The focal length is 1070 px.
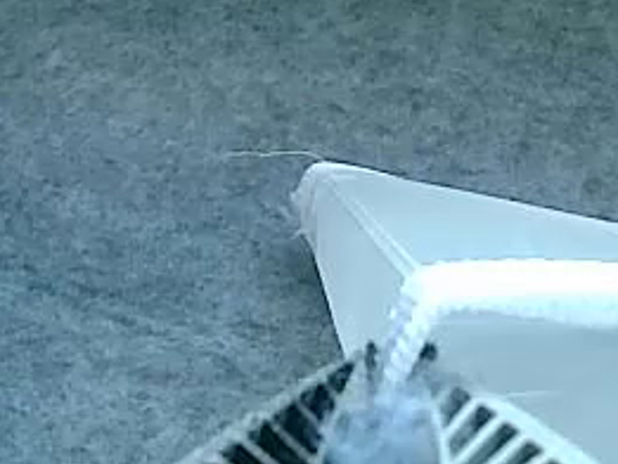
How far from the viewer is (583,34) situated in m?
0.37

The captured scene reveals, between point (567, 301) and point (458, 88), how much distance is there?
0.24 m

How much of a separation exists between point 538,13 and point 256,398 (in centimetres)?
17.2

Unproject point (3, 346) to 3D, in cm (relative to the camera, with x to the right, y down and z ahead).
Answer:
(-8.5, 3.2, 31.2)

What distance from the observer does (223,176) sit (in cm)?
33.8

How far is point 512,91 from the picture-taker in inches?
13.94

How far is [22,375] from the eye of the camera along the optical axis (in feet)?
1.01

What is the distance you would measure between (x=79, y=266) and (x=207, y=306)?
4.0cm

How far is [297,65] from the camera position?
1.181ft

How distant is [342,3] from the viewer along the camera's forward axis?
37.4 centimetres

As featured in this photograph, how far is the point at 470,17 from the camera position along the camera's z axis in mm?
370

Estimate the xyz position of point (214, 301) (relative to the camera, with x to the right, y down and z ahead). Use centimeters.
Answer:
(-2.7, 2.0, 31.6)

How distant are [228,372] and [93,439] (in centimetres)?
4.0

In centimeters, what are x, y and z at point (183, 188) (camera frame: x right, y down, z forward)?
(-3.9, -1.4, 33.6)

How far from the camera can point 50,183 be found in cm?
33.8

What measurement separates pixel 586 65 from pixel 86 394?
194mm

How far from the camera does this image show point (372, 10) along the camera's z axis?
37.2 centimetres

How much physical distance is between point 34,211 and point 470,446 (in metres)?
0.24
